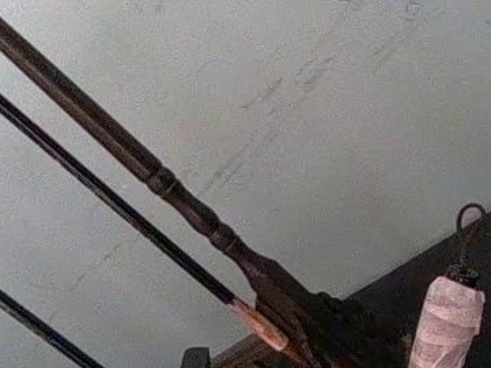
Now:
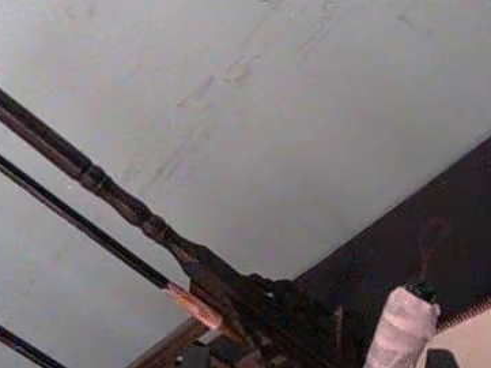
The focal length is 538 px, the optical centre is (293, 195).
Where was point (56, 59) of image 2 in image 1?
[121, 53]
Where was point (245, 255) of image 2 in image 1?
[300, 266]
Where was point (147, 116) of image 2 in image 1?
[210, 116]
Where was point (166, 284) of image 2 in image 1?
[231, 299]
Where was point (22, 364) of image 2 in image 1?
[63, 361]
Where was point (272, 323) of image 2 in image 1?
[341, 348]
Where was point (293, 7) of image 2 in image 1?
[373, 7]
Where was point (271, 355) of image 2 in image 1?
out of view
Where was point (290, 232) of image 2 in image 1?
[350, 245]
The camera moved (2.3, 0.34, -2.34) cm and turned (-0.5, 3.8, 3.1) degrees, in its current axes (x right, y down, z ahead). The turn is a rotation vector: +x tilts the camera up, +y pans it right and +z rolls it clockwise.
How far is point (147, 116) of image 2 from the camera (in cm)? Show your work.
In image 1: (210, 116)
Lens distortion: small
With the camera's turn undone = (210, 116) rotated by (0.5, -3.8, -3.1) degrees = (169, 116)
Shift in x = 169 − 147 = 22 px
Pixels from centre = 169 − 293 = -124 px
Depth = (focal length × move right − pixels from centre × move ahead) ÷ shift = (538 × 2.3 − (-124) × (-2.34)) ÷ 22 = (1237.4 − 290.16) ÷ 22 = 947.24 ÷ 22 = 43.1 cm
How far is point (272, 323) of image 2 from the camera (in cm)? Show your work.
In image 1: (341, 348)
Lens distortion: small
With the camera's turn undone = (341, 348) rotated by (0.5, -3.8, -3.1) degrees = (313, 340)
Shift in x = 313 − 272 = 41 px
Pixels from centre = 313 − 293 = 20 px
Depth = (focal length × move right − pixels from centre × move ahead) ÷ shift = (538 × 2.3 − 20 × (-2.34)) ÷ 41 = (1237.4 − (-46.8)) ÷ 41 = 1284.2 ÷ 41 = 31.3 cm
